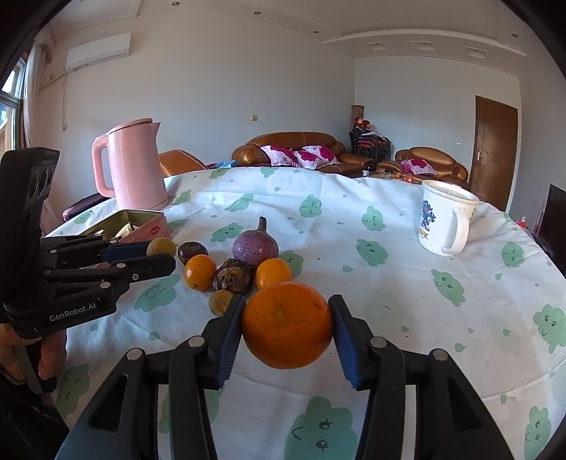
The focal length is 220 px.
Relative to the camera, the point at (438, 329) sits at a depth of 6.2 in.
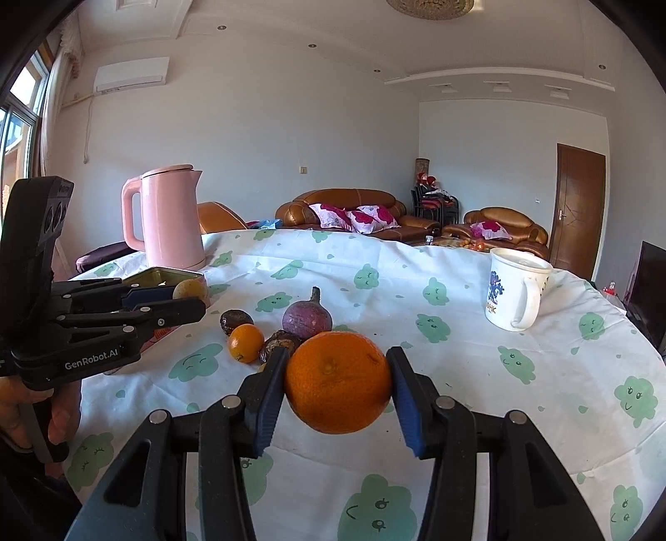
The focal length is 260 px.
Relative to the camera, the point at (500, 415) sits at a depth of 6.4 in.
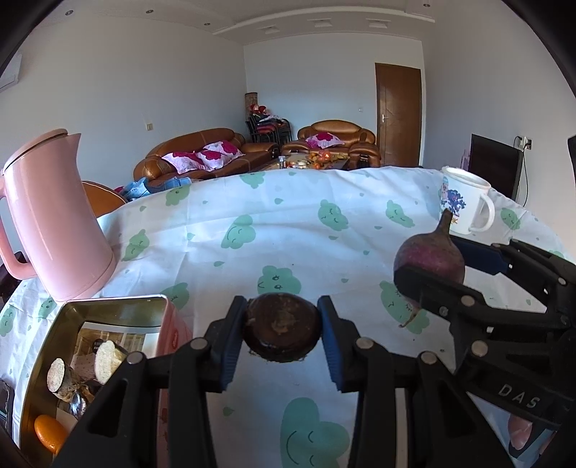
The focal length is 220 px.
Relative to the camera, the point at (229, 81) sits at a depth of 124.7 in.
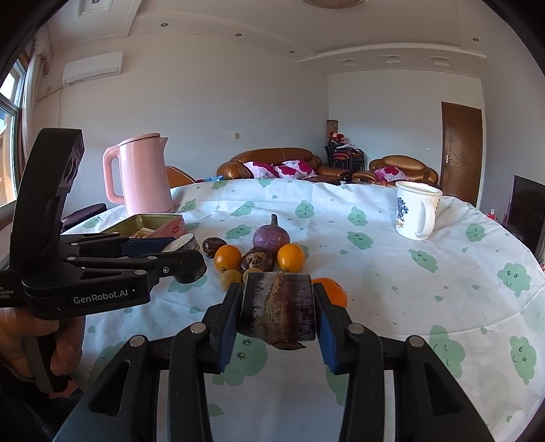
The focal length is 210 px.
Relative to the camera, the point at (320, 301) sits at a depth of 3.8 in.
